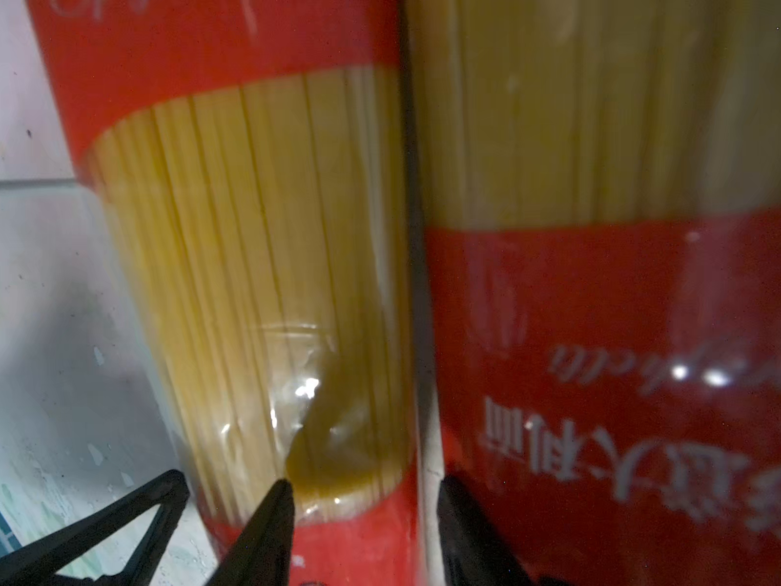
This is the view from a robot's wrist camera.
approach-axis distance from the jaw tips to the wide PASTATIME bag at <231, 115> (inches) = 0.4
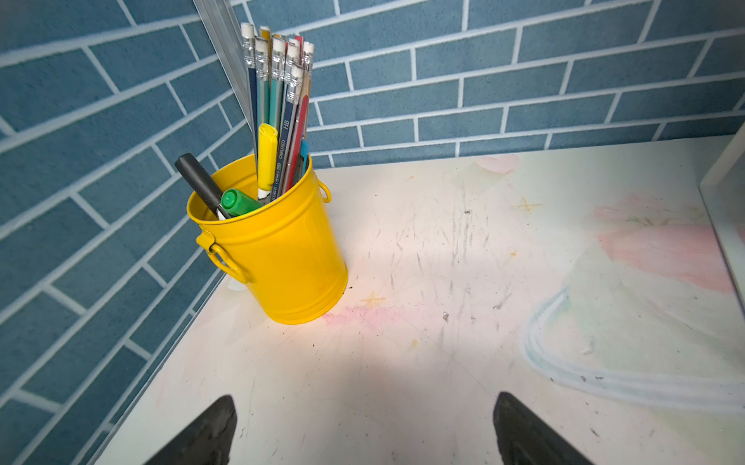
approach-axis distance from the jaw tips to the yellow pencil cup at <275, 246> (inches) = 4.2
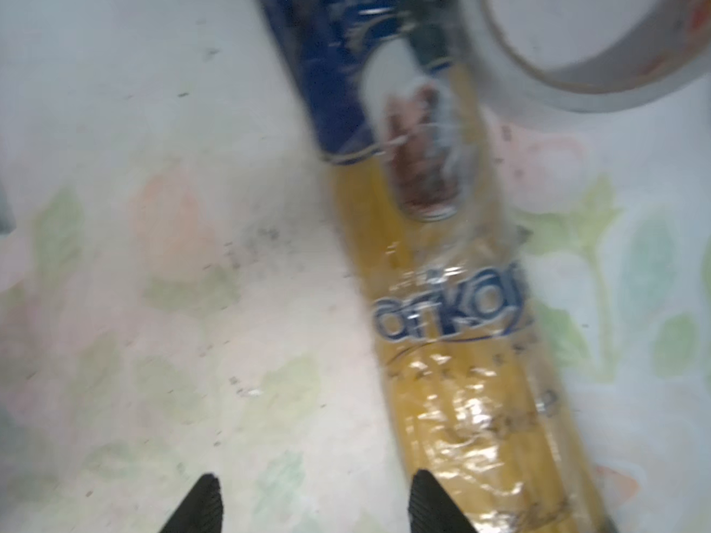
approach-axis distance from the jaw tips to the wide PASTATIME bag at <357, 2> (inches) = 3.1
